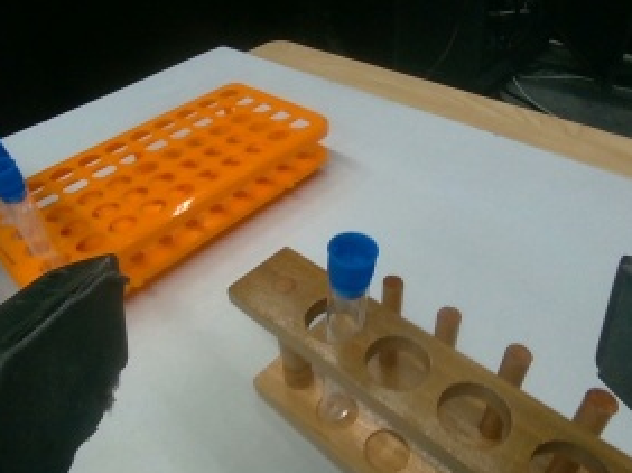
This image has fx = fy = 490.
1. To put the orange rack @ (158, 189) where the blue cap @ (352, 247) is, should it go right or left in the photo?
right
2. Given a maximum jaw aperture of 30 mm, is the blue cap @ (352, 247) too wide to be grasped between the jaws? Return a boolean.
False
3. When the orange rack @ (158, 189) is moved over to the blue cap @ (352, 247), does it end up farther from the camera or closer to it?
closer
